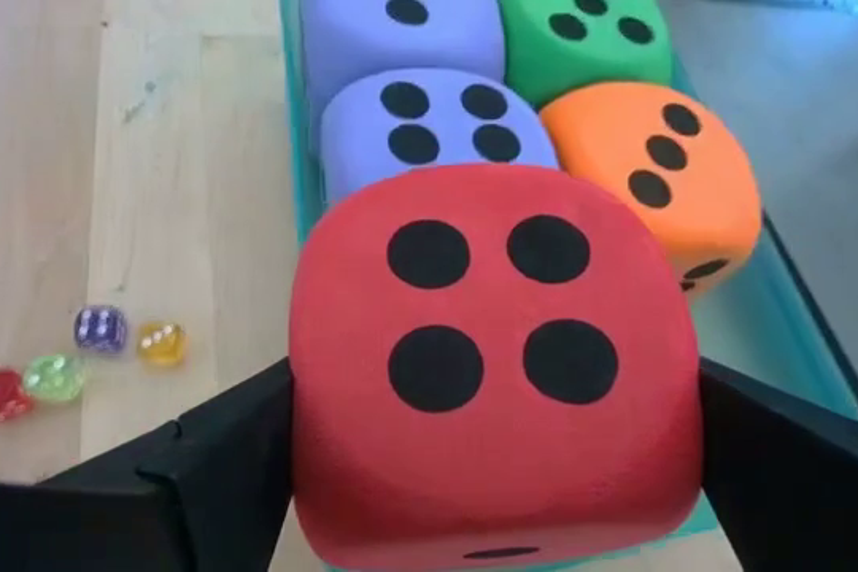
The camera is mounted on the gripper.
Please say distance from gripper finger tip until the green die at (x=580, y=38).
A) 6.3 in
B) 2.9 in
A) 6.3 in
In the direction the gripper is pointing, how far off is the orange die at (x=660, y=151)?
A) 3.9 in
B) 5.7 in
A) 3.9 in
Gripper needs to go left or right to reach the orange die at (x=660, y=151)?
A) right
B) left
A) right
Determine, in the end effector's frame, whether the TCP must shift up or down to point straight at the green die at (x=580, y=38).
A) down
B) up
B) up
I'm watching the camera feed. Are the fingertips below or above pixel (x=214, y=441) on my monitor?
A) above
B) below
A) above
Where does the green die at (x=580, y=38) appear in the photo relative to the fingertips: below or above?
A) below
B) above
B) above
